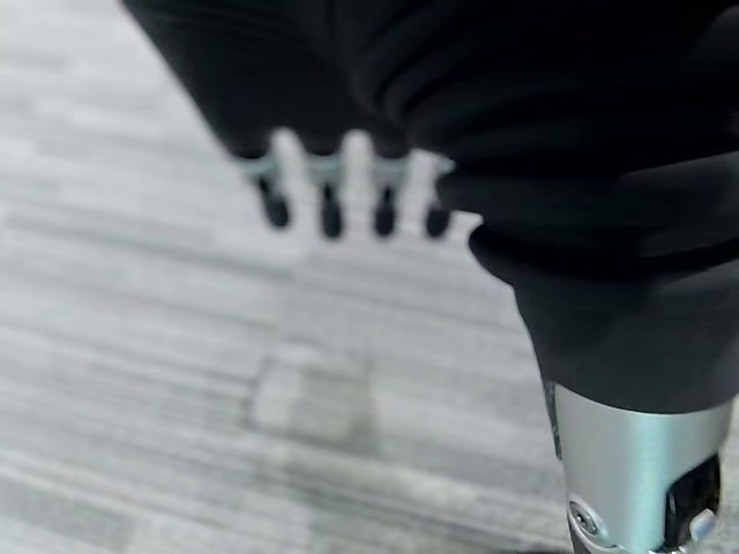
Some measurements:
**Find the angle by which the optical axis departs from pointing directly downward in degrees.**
28°

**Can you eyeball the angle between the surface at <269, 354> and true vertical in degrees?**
90°

